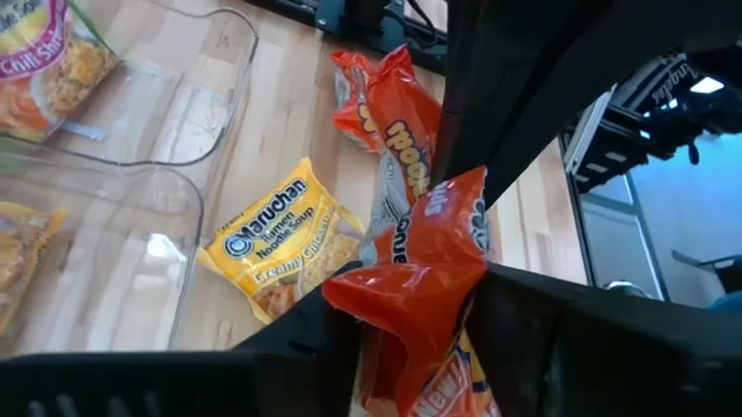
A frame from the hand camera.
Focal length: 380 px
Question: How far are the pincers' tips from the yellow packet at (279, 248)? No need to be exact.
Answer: around 0.24 m

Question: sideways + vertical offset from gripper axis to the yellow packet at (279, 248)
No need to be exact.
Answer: left 0.09 m and down 0.09 m

